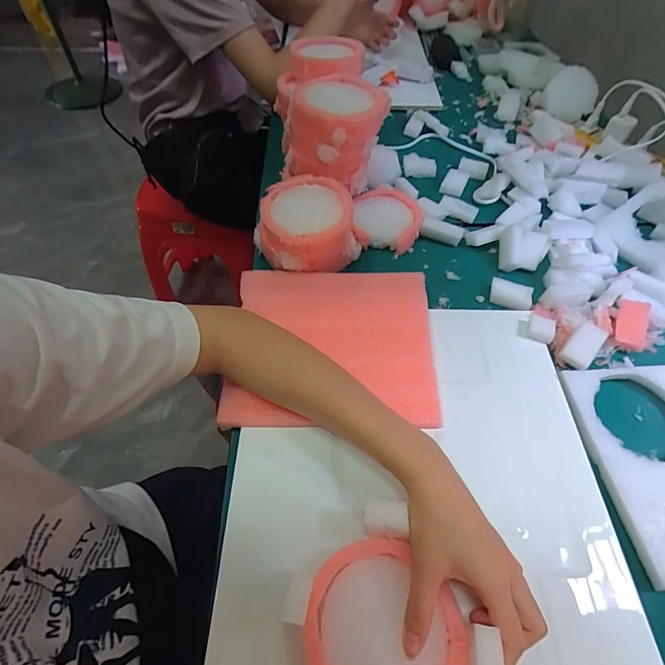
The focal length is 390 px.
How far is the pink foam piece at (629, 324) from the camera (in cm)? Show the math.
Edges: (631, 299), (631, 350)
Physical size ≈ 5.3 cm
Size in the image = 350 - 299 = 51 px
Depth = focal length × physical size / size in the image = 390 × 5.3 / 51 = 40.5 cm
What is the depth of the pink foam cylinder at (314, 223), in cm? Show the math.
Edges: (255, 243), (360, 243)
Physical size ≈ 11.8 cm
Size in the image = 360 - 255 = 105 px
Depth = focal length × physical size / size in the image = 390 × 11.8 / 105 = 43.8 cm
